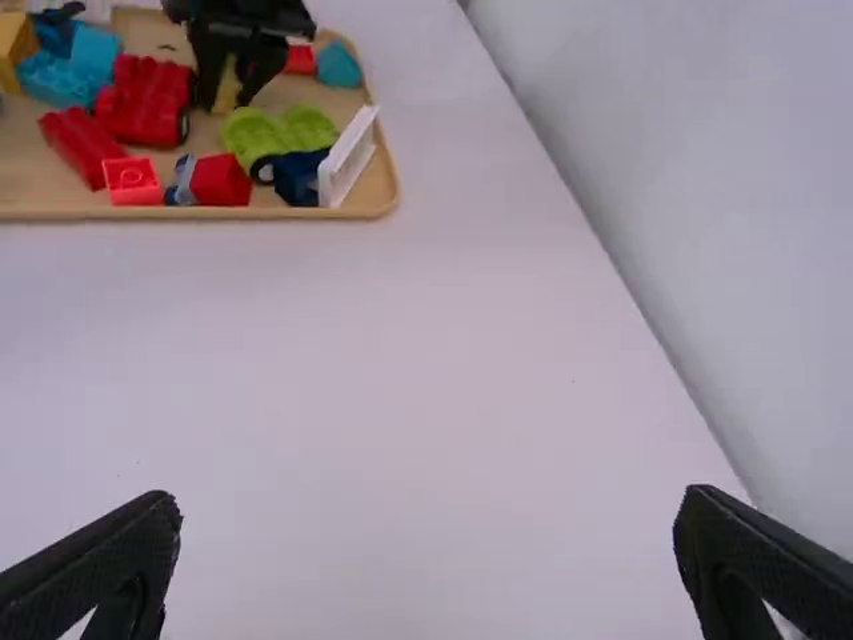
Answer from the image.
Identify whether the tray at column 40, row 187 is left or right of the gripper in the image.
left
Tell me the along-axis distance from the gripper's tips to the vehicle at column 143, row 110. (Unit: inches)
14.0 inches
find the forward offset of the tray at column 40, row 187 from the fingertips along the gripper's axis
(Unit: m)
0.296 meters
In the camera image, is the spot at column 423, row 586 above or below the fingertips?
below
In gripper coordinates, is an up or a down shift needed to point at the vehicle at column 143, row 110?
up
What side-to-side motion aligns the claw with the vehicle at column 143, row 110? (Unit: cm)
left by 21.9 centimeters
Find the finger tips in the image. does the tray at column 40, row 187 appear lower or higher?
higher
